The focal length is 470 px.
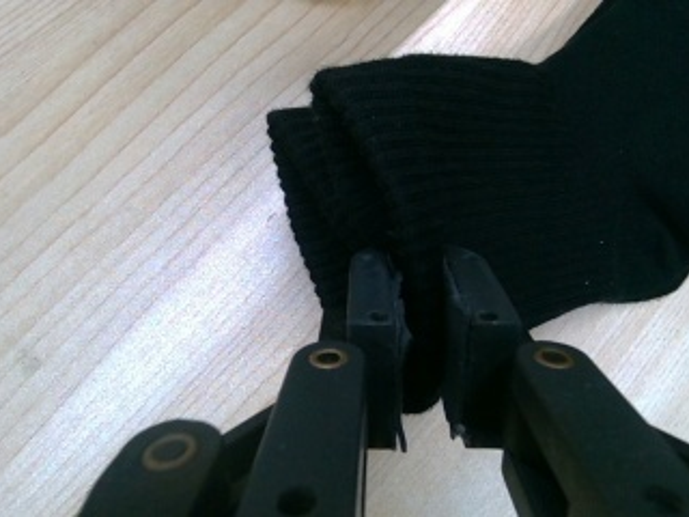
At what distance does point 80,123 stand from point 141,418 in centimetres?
9.9

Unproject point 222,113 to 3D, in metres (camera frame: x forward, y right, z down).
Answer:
(0.163, -0.042, -0.050)

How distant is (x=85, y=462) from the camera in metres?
0.146

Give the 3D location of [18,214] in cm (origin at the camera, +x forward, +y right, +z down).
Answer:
(15.4, -10.4, -1.4)

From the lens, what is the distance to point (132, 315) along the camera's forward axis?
0.152 metres

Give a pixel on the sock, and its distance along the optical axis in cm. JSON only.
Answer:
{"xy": [556, 138], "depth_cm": 15.7}

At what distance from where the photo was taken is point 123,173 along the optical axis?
0.158m

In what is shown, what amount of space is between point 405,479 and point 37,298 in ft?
0.429

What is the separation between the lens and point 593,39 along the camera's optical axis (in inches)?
6.66

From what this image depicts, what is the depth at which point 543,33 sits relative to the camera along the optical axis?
17.7 cm

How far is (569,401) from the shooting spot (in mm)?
60

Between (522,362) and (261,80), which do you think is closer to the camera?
(522,362)

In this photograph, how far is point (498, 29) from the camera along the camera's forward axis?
0.576 ft

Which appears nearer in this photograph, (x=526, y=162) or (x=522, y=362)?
(x=522, y=362)

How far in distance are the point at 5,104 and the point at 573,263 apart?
193 mm

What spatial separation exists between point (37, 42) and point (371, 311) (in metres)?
0.159

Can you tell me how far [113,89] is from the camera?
6.36 inches
